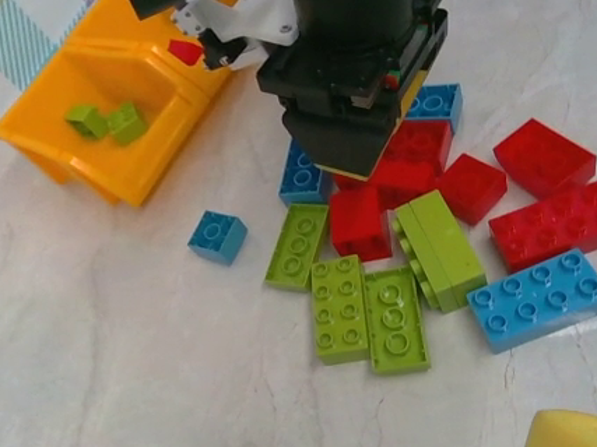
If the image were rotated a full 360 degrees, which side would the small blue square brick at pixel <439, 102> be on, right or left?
Right
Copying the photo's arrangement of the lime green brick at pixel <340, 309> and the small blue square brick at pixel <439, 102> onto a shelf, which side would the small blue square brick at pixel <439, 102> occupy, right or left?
Right
